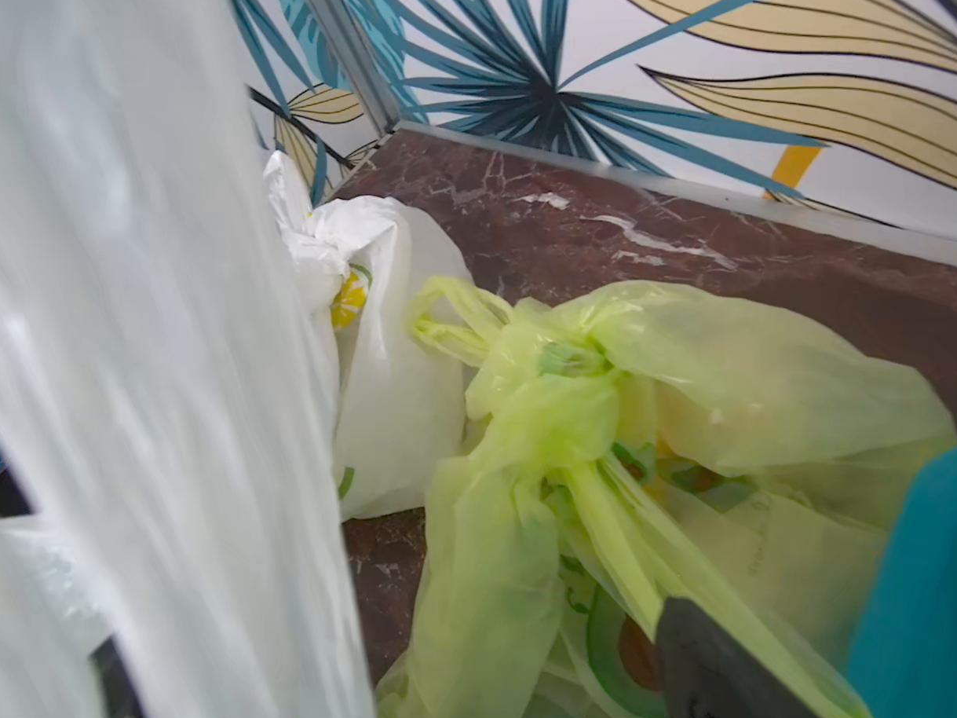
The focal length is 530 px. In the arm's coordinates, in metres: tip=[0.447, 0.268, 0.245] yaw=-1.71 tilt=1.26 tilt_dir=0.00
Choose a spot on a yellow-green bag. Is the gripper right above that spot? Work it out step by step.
Yellow-green bag: at (732, 364)
Where the gripper would land: (416, 626)
Error right in the image ≈ 0.090 m
Error up in the image ≈ 0.098 m
Image right, in the arm's axes = (cos(yaw), sin(yaw)) = (cos(-1.71), sin(-1.71)) = (-0.139, -0.990)
Image up, in the arm's axes = (-sin(yaw), cos(yaw)) = (0.990, -0.139)
Move = error right · image right + error up · image up = 0.090 · (-0.139, -0.990) + 0.098 · (0.990, -0.139) = (0.085, -0.103) m
Goal = tip + move = (0.447, 0.268) + (0.085, -0.103) = (0.532, 0.165) m
Distance to move = √(0.085² + (-0.103)²) = 0.134 m
Lined up (within 0.02 m)? 0.134 ≥ 0.02, so no
